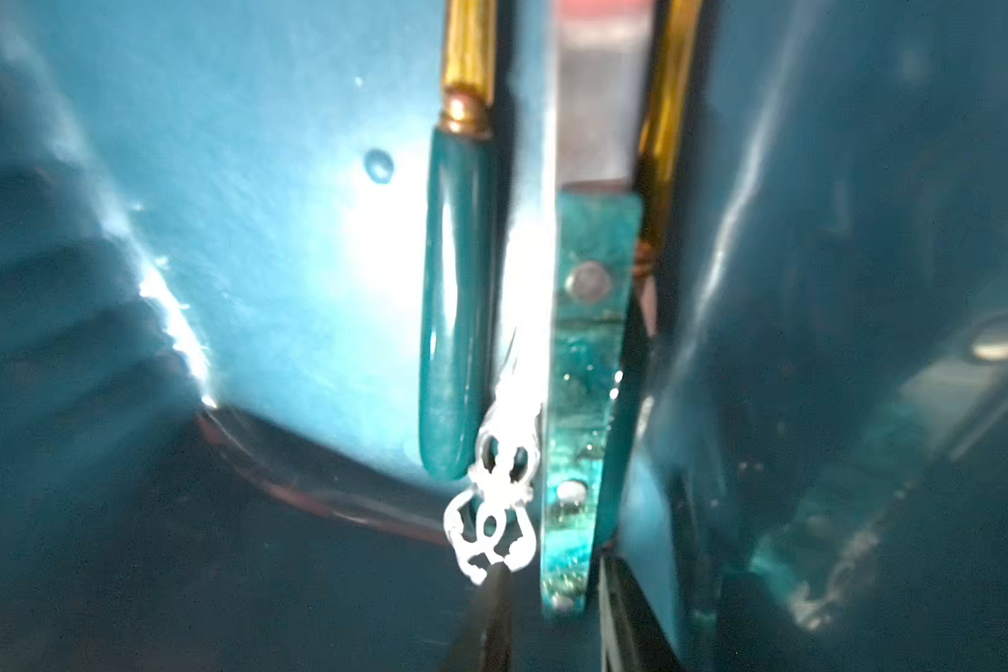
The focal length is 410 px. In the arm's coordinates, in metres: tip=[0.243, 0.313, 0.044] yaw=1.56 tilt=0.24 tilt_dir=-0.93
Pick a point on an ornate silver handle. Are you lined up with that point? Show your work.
Ornate silver handle: pixel (490, 521)
Where the gripper would land: (559, 571)
Error right in the image ≈ -0.020 m
Error up in the image ≈ 0.001 m
Image right, in the arm's axes = (cos(yaw), sin(yaw)) = (cos(1.56), sin(1.56)) = (0.011, 1.000)
Image up, in the arm's axes = (-sin(yaw), cos(yaw)) = (-1.000, 0.011)
Move = error right * image right + error up * image up = -0.020 * (0.011, 1.000) + 0.001 * (-1.000, 0.011) = (-0.001, -0.020) m
Goal = tip + move = (0.243, 0.313) + (-0.001, -0.020) = (0.242, 0.293) m
Length of the move = sqrt((-0.001)^2 + (-0.020)^2) = 0.02002 m
Lined up (within 0.02 m)? 0.02002 >= 0.02, so no
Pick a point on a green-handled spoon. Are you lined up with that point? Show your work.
Green-handled spoon: pixel (452, 324)
Where the gripper would land: (559, 571)
Error right in the image ≈ -0.024 m
Error up in the image ≈ 0.055 m
Image right, in the arm's axes = (cos(yaw), sin(yaw)) = (cos(1.56), sin(1.56)) = (0.011, 1.000)
Image up, in the arm's axes = (-sin(yaw), cos(yaw)) = (-1.000, 0.011)
Move = error right * image right + error up * image up = -0.024 * (0.011, 1.000) + 0.055 * (-1.000, 0.011) = (-0.055, -0.023) m
Goal = tip + move = (0.243, 0.313) + (-0.055, -0.023) = (0.188, 0.290) m
Length of the move = sqrt((-0.055)^2 + (-0.023)^2) = 0.060 m
Lined up (within 0.02 m)? 0.060 >= 0.02, so no
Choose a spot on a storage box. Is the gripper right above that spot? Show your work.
Storage box: pixel (261, 247)
Where the gripper would land: (559, 571)
Error right in the image ≈ -0.071 m
Error up in the image ≈ 0.062 m
Image right, in the arm's axes = (cos(yaw), sin(yaw)) = (cos(1.56), sin(1.56)) = (0.011, 1.000)
Image up, in the arm's axes = (-sin(yaw), cos(yaw)) = (-1.000, 0.011)
Move = error right * image right + error up * image up = -0.071 * (0.011, 1.000) + 0.062 * (-1.000, 0.011) = (-0.063, -0.070) m
Goal = tip + move = (0.243, 0.313) + (-0.063, -0.070) = (0.180, 0.243) m
Length of the move = sqrt((-0.063)^2 + (-0.070)^2) = 0.094 m
Lined up (within 0.02 m)? 0.094 >= 0.02, so no
